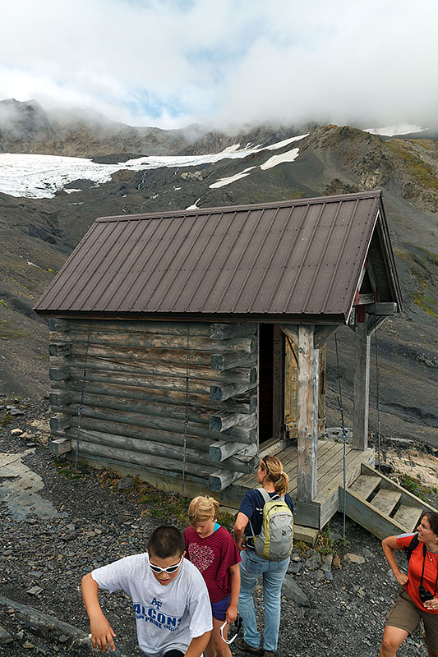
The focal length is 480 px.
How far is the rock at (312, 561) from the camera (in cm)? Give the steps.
Edge pixels: (312, 550), (312, 571)
Real size ≈ 27.2 cm
Apparent size = 571 - 550 = 21 px
Distance from the camera = focal length × real size / apparent size = 480 × 27.2 / 21 = 621.7 cm
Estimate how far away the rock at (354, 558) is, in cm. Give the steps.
Edge pixels: (344, 557), (365, 560)
Real size ≈ 29.7 cm
Apparent size = √((365 - 344)² + (560 - 557)²) = 21 px
Distance from the camera = focal length × real size / apparent size = 480 × 29.7 / 21 = 678.9 cm
